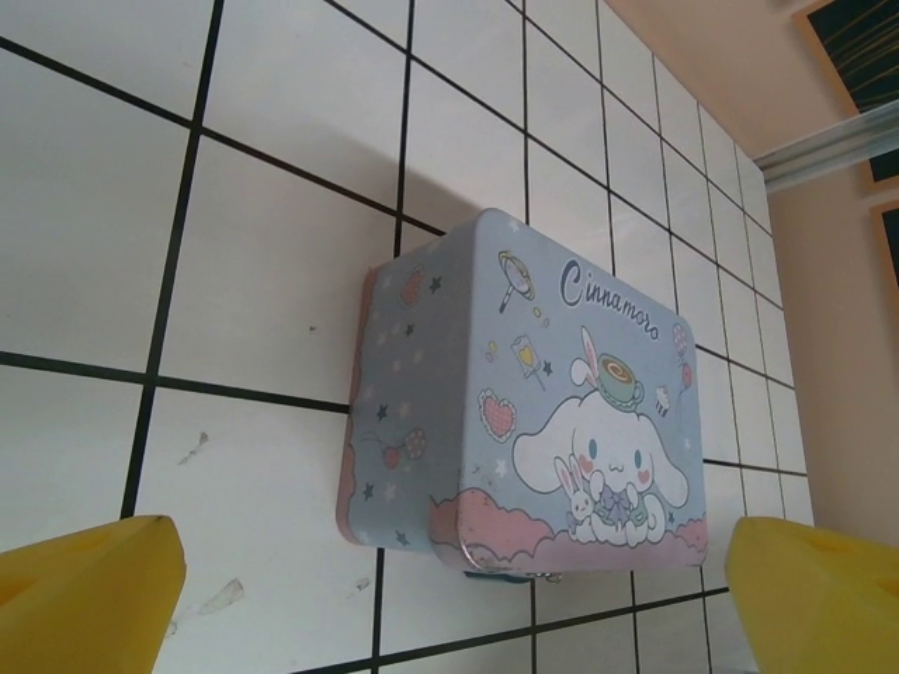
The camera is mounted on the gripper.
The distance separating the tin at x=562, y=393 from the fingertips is 13.0 cm.
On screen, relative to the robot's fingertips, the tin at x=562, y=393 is higher.
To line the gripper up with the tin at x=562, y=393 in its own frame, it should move 4.3 cm right and 4.2 cm down.
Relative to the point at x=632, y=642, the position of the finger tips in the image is higher.
